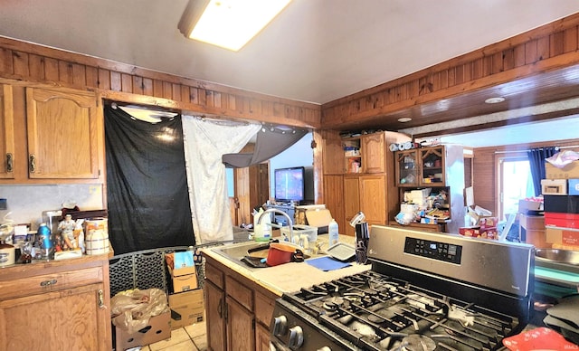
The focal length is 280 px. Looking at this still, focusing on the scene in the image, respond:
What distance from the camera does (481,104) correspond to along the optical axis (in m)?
2.74

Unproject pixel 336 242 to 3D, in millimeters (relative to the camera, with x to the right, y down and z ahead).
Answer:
(343, 496, 2080)

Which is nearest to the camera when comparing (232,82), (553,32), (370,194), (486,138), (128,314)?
(553,32)

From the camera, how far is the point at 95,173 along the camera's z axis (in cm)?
209

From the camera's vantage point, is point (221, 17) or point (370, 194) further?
point (370, 194)

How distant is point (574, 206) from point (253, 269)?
8.94 ft

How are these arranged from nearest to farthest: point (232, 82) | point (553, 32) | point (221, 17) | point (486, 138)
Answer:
point (221, 17) → point (553, 32) → point (232, 82) → point (486, 138)

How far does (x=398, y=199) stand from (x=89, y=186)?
11.2 ft

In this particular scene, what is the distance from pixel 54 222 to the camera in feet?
7.18

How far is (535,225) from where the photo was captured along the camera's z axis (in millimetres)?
3197

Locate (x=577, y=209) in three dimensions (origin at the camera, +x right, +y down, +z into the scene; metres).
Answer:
(2.41, 0.28, 2.37)

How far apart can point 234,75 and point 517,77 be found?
7.27 feet

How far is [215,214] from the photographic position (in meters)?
3.04

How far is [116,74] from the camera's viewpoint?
233 cm

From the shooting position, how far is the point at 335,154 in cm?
388

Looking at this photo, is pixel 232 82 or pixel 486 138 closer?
pixel 232 82

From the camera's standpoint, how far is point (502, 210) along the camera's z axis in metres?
6.36

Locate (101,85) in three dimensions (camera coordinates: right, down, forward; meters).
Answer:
(-1.51, -0.72, 2.27)

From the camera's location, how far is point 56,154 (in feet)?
6.43

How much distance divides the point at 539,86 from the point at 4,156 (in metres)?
3.86

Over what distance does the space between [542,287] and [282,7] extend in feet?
5.34

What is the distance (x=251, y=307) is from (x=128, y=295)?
61.8 inches

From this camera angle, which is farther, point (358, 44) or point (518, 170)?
point (518, 170)
